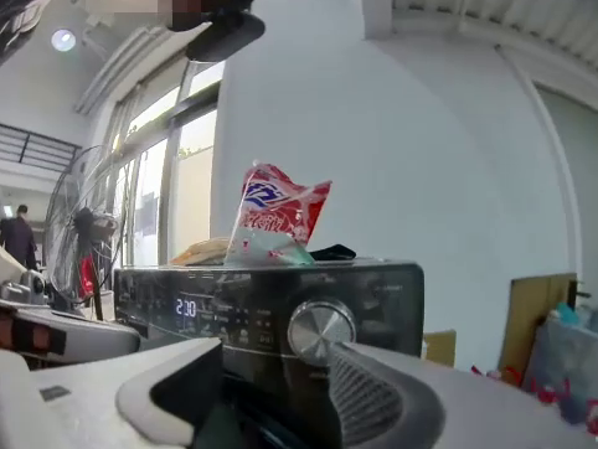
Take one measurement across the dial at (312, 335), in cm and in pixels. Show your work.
Real span ≈ 6.8 cm
Edges: (294, 352), (346, 305)
Apparent span = √((346 - 294)² + (352 - 305)²) = 70 px
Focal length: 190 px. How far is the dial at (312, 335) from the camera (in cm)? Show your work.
Depth = focal length · real span / apparent span = 190 · 6.8 / 70 = 18.5 cm
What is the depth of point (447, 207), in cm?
73.8
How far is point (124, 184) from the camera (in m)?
2.26
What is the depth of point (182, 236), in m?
1.76
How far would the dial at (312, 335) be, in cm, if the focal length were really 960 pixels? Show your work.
Depth = focal length · real span / apparent span = 960 · 6.8 / 70 = 93.3 cm
